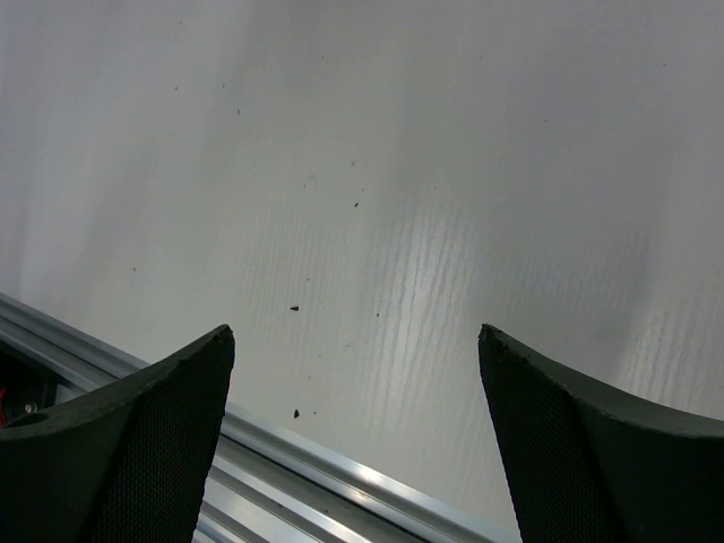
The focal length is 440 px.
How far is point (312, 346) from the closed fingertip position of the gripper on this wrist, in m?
0.139

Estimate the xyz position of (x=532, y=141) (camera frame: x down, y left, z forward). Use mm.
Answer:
(-66, -86, 221)

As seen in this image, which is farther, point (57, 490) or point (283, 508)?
point (283, 508)

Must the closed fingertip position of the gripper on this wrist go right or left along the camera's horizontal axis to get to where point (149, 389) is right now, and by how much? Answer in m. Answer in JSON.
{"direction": "left", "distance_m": 0.042}

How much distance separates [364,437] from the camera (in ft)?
0.870

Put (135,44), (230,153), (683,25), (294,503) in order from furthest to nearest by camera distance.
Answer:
(135,44) > (230,153) > (294,503) > (683,25)

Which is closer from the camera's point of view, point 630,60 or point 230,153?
point 630,60

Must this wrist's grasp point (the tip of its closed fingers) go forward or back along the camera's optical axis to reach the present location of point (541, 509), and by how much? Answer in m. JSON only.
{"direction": "back", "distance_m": 0.051}

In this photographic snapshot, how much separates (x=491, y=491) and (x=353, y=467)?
0.083m

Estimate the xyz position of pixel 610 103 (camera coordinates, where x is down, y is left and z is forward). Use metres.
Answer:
(-0.079, -0.117, 0.204)

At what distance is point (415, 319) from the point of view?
250mm

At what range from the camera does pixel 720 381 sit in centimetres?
18.5

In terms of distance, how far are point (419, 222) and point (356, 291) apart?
0.056 metres

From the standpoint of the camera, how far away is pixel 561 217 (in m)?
0.214

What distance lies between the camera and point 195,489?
0.113 m

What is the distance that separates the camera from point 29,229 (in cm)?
45.1

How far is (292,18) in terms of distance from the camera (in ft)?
0.957

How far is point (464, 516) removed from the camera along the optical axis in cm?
23.7

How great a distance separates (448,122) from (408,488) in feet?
0.679

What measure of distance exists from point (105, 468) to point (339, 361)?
7.98 inches

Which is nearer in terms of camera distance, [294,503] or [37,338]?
[294,503]

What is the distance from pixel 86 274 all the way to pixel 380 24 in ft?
1.096

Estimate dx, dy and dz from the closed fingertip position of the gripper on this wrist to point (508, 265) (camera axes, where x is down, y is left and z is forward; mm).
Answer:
(-25, -78, 77)

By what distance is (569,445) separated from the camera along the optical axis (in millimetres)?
84

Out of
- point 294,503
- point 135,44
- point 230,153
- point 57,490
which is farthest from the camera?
point 135,44

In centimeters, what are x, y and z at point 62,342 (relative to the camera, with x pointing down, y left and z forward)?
(6.7, 28.5, 42.0)

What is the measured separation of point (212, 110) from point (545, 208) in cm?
24.6
